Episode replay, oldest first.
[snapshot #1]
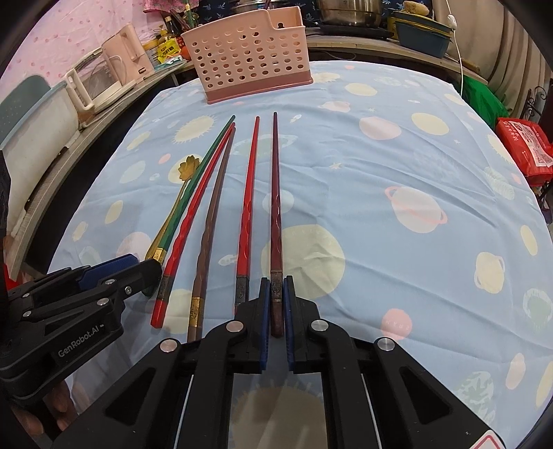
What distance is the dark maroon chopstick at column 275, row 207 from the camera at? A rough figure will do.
16 cm
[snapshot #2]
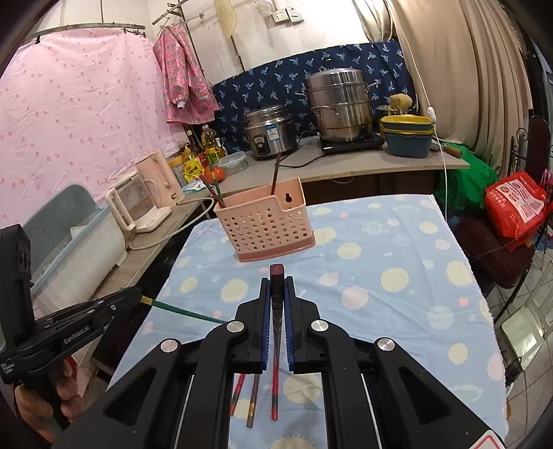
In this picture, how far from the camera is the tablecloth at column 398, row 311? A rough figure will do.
28 cm
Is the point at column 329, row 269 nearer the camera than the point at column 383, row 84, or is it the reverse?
the point at column 329, row 269
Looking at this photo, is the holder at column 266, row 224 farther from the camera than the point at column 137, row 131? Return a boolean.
false
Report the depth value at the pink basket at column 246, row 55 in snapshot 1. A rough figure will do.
24 cm
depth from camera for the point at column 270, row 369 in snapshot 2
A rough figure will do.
27 cm
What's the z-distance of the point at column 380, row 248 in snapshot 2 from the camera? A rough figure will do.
41 cm
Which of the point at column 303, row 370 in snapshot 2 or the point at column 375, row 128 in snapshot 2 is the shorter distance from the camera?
the point at column 303, row 370 in snapshot 2
